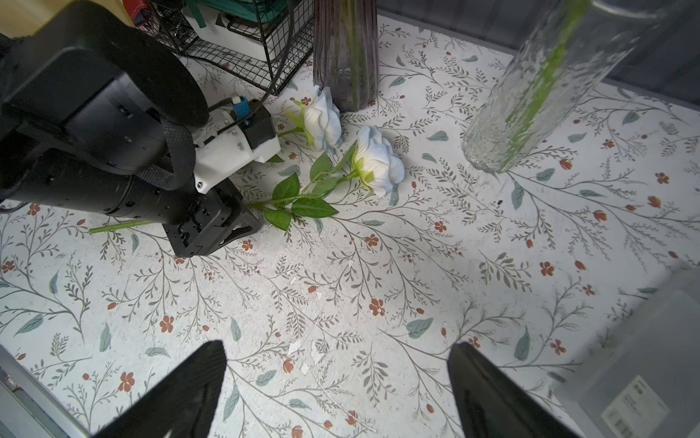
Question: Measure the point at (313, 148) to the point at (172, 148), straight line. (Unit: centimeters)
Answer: 22.1

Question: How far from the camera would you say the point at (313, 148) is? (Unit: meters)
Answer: 0.353

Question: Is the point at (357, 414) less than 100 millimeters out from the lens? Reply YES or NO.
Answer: NO

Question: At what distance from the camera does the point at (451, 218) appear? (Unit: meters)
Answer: 0.321

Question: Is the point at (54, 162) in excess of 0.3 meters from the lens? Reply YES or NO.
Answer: NO

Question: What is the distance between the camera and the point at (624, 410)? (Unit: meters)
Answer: 0.221

